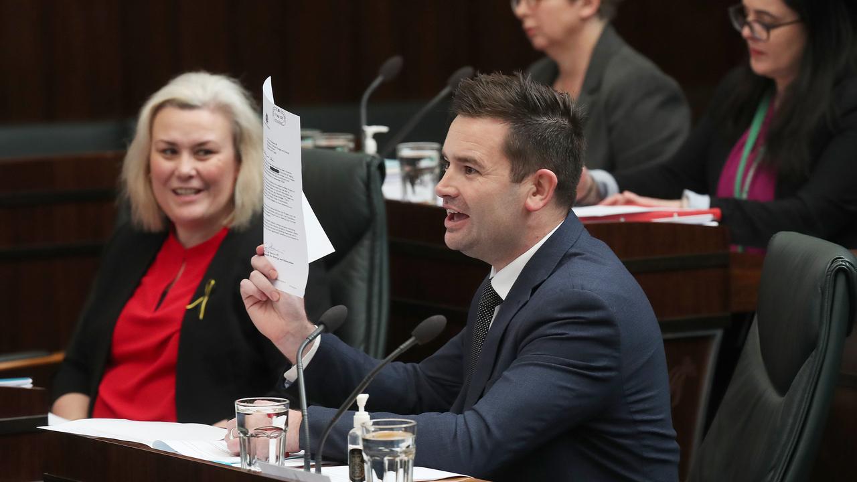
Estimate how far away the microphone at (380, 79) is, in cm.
755.9
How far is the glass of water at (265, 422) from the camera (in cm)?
615.8
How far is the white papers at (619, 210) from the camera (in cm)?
712.6
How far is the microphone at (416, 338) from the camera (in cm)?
612.5
